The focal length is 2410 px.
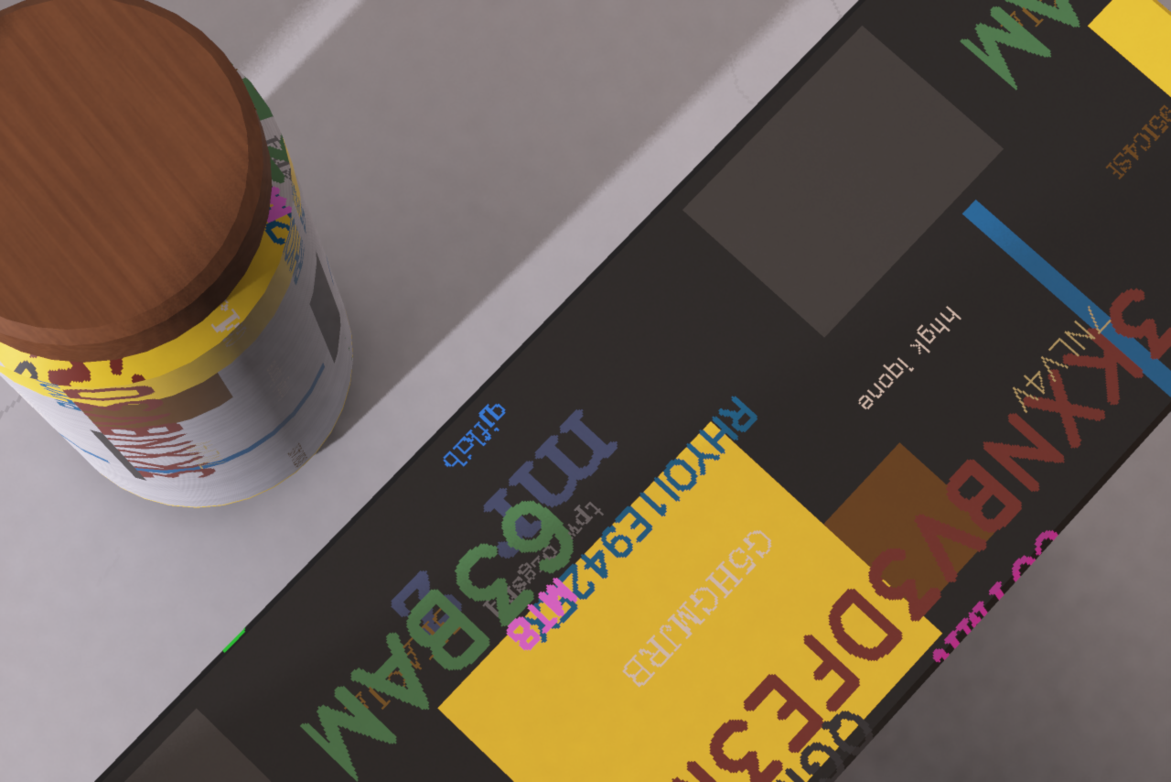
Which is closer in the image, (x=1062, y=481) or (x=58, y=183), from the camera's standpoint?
(x=1062, y=481)

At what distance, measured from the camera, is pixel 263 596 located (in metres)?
0.492

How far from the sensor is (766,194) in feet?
0.946

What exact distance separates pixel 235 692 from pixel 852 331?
83mm

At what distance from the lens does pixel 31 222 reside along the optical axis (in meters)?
0.368

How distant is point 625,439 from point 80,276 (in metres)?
0.120

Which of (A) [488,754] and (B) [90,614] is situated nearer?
(A) [488,754]

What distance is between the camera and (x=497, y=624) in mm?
277

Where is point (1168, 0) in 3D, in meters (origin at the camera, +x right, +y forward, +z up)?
(0.126, 0.521, 0.085)

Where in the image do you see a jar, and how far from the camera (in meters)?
[159,257], 0.367 meters

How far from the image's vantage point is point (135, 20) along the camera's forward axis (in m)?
0.375

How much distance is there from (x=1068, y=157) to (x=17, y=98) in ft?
0.553

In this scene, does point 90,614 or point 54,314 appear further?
point 90,614

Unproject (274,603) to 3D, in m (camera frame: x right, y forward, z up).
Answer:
(-0.036, 0.277, -0.024)

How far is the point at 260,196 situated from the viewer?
0.372 m

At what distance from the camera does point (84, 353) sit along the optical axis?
371mm

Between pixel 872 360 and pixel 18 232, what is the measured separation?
5.83 inches

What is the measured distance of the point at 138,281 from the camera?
1.201ft
